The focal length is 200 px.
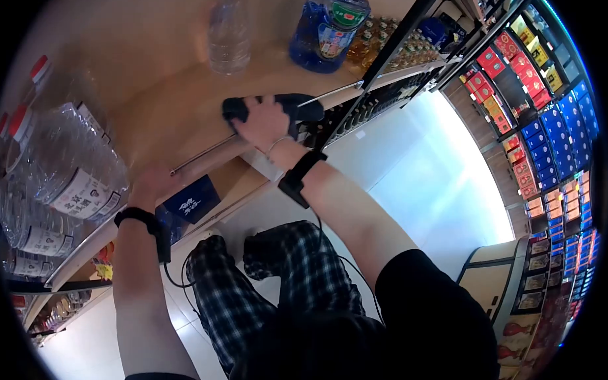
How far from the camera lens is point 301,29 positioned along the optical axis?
438mm

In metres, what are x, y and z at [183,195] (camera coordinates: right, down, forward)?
(-0.377, 0.021, 0.557)

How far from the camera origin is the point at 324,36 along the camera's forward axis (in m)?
0.413

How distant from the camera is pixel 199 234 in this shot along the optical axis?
2.741 feet

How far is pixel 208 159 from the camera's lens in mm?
381

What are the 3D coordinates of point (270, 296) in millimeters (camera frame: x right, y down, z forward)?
(-158, 512, 868)

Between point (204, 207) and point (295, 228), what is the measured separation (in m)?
0.401

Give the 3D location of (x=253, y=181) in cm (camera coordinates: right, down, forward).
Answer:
(-23.3, -3.8, 92.4)

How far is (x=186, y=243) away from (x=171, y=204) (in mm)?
335

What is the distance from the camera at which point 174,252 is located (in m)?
0.730

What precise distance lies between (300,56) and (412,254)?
0.577 meters

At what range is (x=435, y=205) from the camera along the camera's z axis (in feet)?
4.790

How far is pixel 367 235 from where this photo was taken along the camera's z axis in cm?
26.8

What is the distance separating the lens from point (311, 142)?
3.276 feet

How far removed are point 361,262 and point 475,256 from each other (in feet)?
6.880

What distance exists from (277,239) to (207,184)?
0.997ft

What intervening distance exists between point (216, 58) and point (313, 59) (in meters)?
0.284

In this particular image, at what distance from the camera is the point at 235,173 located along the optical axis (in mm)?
1018
